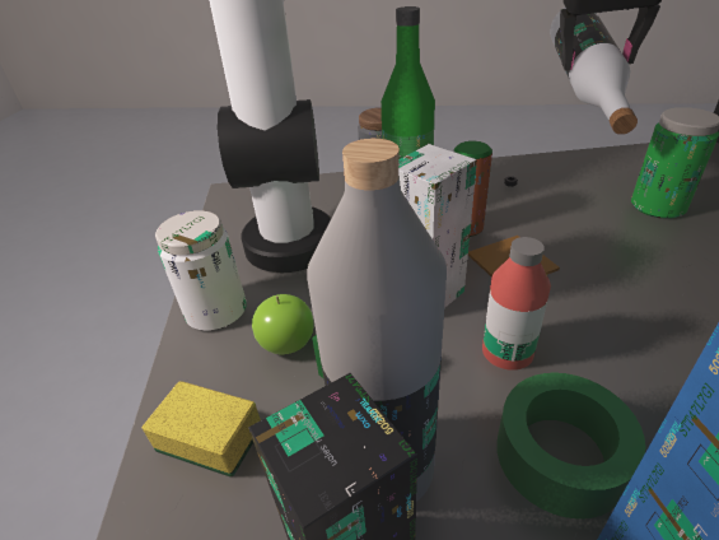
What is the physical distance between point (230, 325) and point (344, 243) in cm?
38.2

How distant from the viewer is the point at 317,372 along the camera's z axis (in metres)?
0.538

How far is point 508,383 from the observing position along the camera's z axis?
509mm

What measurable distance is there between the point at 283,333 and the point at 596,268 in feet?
1.417

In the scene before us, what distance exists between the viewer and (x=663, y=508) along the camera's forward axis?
0.909 ft

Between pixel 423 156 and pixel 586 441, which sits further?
pixel 423 156

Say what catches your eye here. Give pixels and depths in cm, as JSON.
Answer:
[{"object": "sponge", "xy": [202, 428], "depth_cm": 44.2}, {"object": "bottle", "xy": [382, 298], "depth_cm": 26.7}, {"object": "box", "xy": [341, 484], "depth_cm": 24.1}]

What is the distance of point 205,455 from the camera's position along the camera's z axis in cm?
43.5

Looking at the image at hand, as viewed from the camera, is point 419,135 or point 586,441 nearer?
point 586,441

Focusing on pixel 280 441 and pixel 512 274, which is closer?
pixel 280 441

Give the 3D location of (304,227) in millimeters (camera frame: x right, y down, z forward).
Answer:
(-78, -61, 684)

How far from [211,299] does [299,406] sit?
323mm

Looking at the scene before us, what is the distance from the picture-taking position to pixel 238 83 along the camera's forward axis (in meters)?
0.559

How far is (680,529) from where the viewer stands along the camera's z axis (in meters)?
0.266

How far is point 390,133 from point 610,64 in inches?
12.64

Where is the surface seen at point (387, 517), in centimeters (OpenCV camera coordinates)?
(1.6, 14.0, 27.2)

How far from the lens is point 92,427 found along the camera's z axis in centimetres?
128.8

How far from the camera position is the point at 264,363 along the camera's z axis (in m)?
0.554
